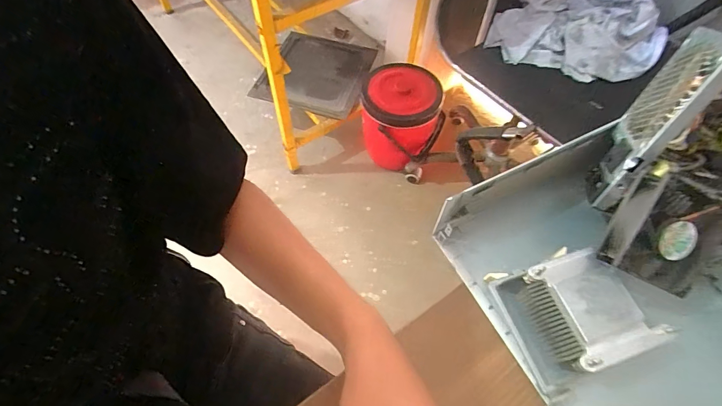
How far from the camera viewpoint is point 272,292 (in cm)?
33.5

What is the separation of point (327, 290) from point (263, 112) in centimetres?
126.4

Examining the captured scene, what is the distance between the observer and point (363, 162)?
4.220ft

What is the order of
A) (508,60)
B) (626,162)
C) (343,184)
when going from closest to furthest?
(626,162) → (508,60) → (343,184)

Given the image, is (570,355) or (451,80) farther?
(451,80)

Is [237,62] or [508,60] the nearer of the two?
[508,60]

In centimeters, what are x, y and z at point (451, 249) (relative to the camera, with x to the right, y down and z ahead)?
(8.8, 4.5, 35.9)

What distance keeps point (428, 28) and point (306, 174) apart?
2.309 feet

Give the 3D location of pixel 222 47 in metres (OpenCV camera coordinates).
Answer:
(-0.577, -0.646, 1.553)

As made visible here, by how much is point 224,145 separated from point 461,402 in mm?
296

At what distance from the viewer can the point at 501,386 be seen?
0.988ft

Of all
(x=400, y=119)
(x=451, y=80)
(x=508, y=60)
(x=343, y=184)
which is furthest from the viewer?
(x=451, y=80)

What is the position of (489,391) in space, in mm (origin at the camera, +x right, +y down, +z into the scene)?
(103, 151, 298)

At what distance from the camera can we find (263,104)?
1415 millimetres

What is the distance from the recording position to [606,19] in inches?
34.75

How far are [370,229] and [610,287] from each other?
90.9cm

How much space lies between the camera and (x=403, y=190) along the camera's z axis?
4.068ft

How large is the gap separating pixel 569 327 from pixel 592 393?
62 millimetres

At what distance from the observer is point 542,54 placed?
865 mm

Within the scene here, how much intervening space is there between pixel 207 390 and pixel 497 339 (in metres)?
0.288

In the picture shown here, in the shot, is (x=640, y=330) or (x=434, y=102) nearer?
(x=640, y=330)

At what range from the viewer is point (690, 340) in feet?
1.066

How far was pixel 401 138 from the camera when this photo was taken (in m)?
1.126
